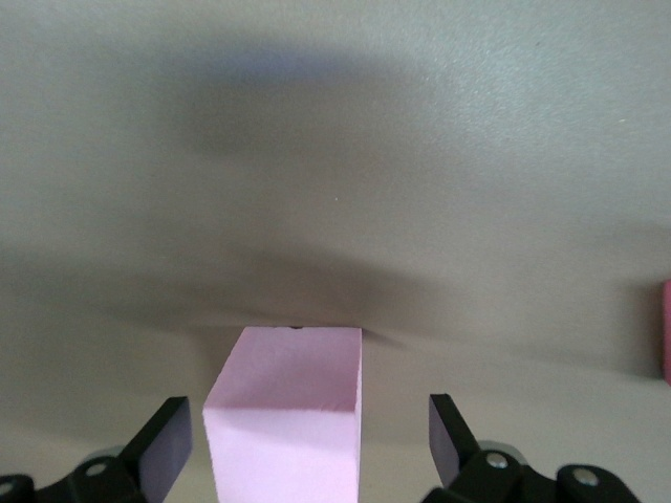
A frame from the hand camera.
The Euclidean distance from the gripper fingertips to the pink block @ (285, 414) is 1.4cm.
